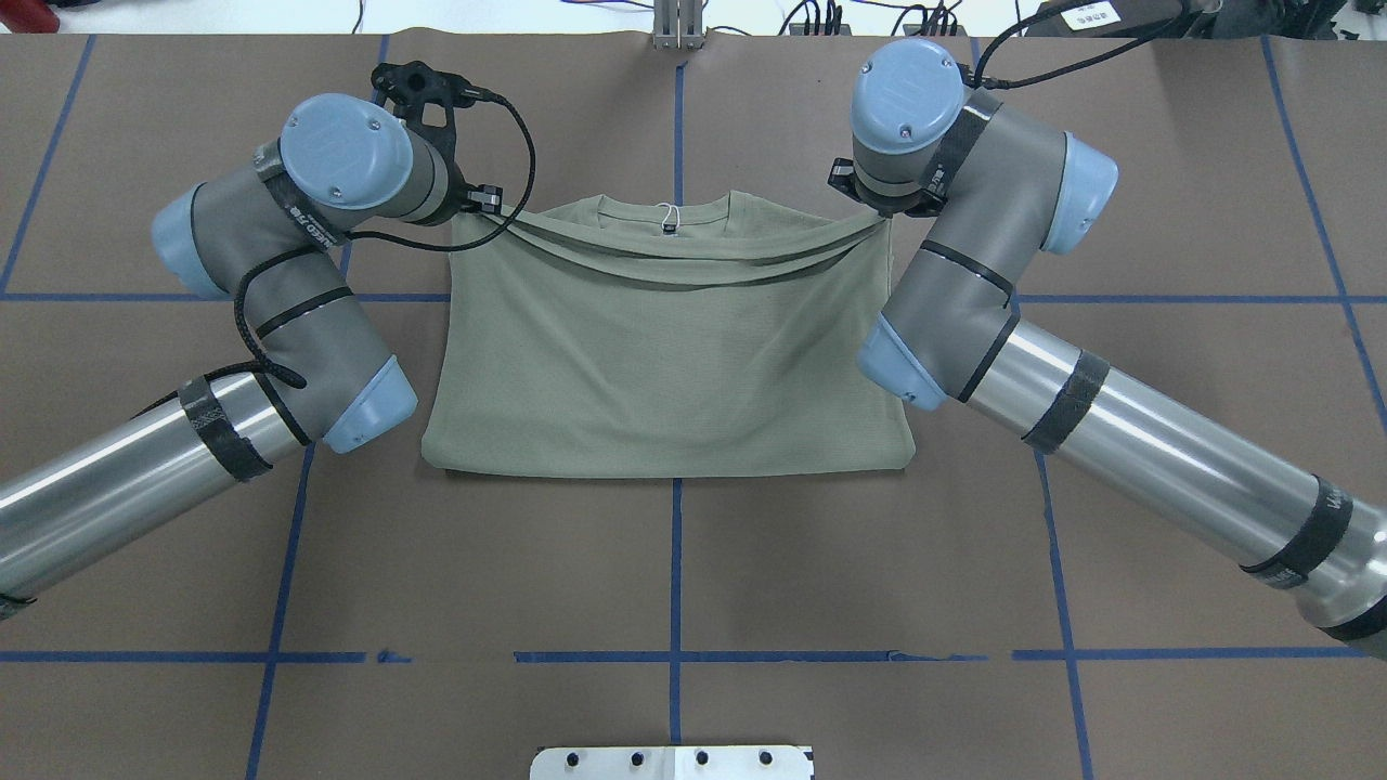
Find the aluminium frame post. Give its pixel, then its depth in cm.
(677, 24), 99.0 cm
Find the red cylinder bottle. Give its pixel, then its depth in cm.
(21, 16), 111.8 cm
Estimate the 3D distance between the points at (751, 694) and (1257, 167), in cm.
91.9
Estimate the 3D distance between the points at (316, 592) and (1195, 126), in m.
1.195
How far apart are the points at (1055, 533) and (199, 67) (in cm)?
122.0
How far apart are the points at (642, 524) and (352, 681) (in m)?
0.320
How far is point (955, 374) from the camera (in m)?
0.552
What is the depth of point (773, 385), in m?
0.846
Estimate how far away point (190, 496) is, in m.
0.525
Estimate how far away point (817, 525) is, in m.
0.806
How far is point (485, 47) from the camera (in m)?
1.029
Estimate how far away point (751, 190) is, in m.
0.950
